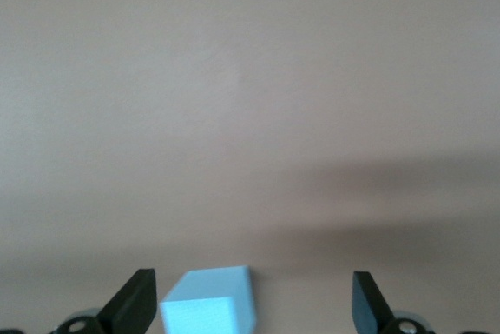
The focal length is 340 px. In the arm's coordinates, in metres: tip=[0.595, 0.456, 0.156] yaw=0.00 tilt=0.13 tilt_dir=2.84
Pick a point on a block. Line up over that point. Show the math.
Block: pixel (208, 316)
Going straight down, the gripper lands at: (287, 205)
Offset right in the image ≈ -0.060 m
Offset up in the image ≈ -0.078 m
Image right, in the arm's axes = (cos(yaw), sin(yaw)) = (cos(0.00), sin(0.00)) = (1.000, 0.000)
Image up, in the arm's axes = (-sin(yaw), cos(yaw)) = (0.000, 1.000)
Move = offset right * image right + offset up * image up = -0.060 * (1.000, 0.000) + (-0.078) * (0.000, 1.000) = (-0.060, -0.078) m
Target = tip + move = (0.595, 0.456) + (-0.060, -0.078) = (0.535, 0.378) m
Length of the move = sqrt((-0.060)^2 + (-0.078)^2) = 0.098 m
Lined up before moving (within 0.02 m)? 0.098 >= 0.02, so no
